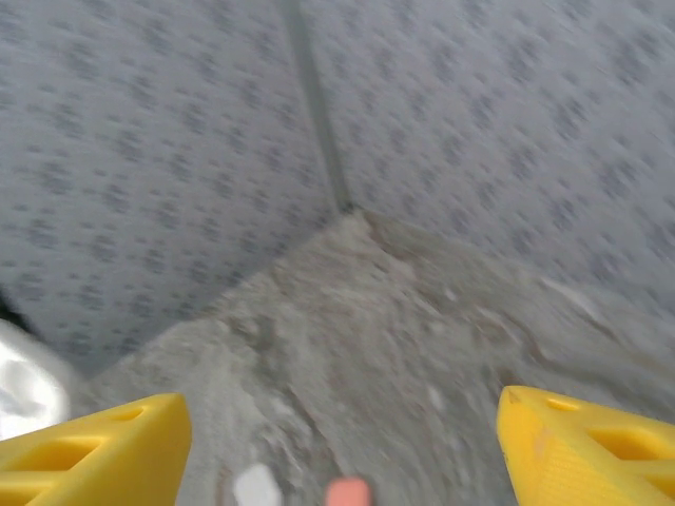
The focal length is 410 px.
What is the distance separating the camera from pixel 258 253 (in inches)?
33.88

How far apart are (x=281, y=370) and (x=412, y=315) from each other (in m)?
0.204

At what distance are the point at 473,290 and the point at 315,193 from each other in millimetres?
427

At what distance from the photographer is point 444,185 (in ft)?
2.248

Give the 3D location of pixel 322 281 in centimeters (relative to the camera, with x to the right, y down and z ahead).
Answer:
(-3.0, 5.1, 71.7)

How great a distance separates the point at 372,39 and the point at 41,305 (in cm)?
66.5

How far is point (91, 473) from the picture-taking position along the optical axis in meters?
0.061

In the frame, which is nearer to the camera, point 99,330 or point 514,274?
point 514,274

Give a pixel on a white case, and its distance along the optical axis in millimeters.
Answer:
(256, 487), 430 millimeters

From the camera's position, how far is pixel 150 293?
0.742m

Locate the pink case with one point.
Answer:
(348,492)

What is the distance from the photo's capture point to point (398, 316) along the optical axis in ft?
1.985

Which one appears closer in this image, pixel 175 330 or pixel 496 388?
pixel 496 388

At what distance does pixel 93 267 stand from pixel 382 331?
0.480m

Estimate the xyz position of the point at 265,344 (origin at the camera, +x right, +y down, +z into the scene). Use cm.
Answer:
(-11.3, 14.0, 62.8)

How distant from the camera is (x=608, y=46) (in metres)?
0.404

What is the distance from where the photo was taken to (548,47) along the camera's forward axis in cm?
44.7

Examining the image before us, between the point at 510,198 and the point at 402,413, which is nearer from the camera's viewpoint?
the point at 402,413

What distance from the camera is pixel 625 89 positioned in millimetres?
410
